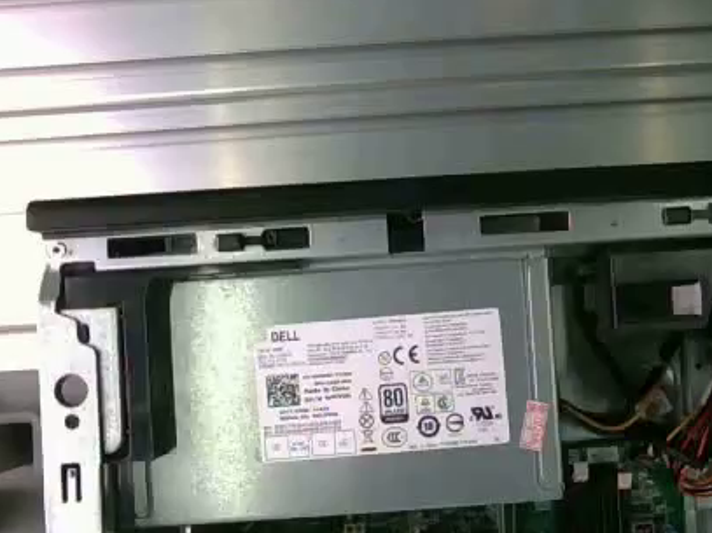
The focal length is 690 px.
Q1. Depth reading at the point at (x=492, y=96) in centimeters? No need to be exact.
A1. 38

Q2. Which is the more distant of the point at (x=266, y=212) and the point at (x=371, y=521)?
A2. point at (x=371, y=521)

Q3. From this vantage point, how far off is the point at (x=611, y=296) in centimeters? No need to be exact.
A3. 21

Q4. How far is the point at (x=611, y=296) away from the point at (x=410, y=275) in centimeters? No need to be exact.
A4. 6

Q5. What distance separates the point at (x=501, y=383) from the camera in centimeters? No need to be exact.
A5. 21

